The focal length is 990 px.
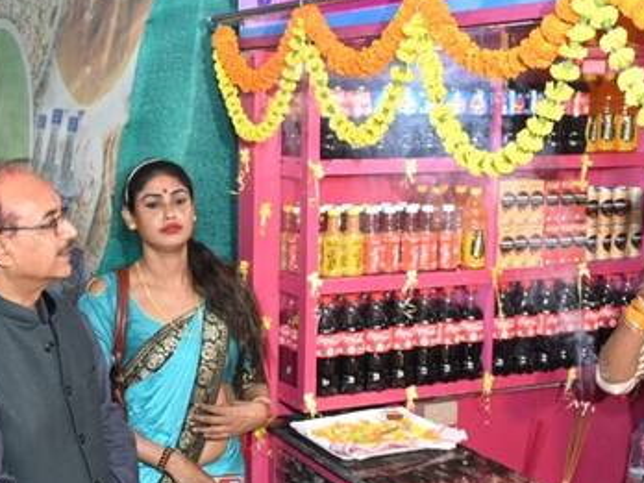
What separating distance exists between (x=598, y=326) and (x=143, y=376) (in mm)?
2101

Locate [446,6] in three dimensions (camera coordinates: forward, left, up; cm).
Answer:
(248, -31, 58)

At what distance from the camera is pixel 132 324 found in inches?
124

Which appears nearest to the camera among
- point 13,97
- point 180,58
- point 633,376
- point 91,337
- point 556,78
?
point 556,78

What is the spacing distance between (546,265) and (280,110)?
1.40m

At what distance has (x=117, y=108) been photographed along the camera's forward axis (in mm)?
4370

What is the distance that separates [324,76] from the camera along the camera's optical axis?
10.3ft

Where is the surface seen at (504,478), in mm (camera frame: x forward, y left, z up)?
(3156, -580, -757)

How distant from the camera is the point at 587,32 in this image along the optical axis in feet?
6.63

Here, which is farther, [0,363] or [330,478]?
[330,478]

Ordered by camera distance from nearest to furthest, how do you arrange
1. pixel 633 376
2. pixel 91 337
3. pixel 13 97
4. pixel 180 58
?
pixel 91 337, pixel 633 376, pixel 180 58, pixel 13 97

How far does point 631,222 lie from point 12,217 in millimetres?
2907

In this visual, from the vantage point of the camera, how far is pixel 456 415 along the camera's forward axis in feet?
13.3

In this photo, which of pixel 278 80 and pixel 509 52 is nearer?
pixel 509 52

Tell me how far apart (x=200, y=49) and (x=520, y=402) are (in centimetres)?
200

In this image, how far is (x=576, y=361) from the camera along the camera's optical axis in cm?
429

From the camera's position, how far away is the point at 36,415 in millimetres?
2362

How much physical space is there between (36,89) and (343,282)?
9.01 ft

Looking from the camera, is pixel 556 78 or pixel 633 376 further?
pixel 633 376

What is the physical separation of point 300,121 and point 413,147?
0.48 m

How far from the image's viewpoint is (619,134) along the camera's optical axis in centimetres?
428

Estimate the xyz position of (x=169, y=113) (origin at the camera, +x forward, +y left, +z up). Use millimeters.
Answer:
(4000, 622, 518)

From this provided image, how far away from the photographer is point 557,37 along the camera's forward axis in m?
2.06
